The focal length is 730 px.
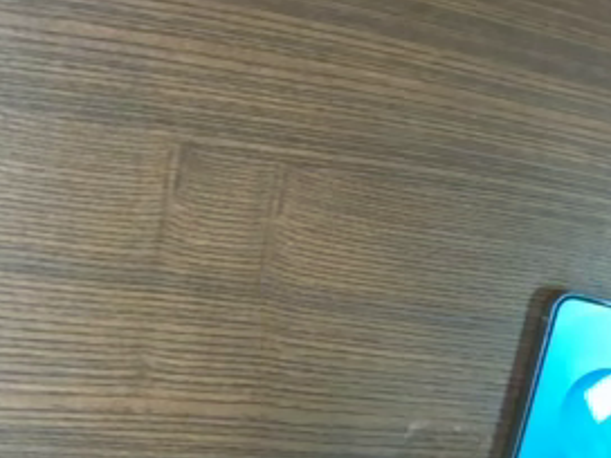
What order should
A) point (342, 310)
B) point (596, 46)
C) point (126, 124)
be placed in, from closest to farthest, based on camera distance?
1. point (126, 124)
2. point (342, 310)
3. point (596, 46)

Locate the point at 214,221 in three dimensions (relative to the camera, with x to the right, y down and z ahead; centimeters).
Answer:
(-3.1, -0.2, 25.5)

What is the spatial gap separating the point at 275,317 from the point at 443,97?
0.336 ft

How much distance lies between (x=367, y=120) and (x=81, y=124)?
0.098 meters

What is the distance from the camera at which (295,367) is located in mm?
264

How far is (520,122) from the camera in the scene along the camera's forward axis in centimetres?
28.1

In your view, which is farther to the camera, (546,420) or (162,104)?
(546,420)

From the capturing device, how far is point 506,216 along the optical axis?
0.282 m

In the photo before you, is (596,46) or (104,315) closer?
(104,315)

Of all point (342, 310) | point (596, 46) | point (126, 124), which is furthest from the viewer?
point (596, 46)

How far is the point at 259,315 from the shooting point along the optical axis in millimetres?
260

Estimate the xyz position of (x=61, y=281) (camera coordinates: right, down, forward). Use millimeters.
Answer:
(-80, 18, 243)

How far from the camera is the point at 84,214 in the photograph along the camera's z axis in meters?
0.244

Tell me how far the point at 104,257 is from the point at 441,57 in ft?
0.460

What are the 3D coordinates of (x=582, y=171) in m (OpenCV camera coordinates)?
(0.111, -0.023, 0.289)

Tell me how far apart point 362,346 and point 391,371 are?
16 millimetres

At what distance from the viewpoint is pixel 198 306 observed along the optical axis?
254mm

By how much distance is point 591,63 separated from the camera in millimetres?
288

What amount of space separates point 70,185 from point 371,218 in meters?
0.105

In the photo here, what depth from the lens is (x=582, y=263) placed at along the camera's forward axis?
0.954ft

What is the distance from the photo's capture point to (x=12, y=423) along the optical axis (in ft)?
0.790

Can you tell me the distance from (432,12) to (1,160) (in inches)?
6.20
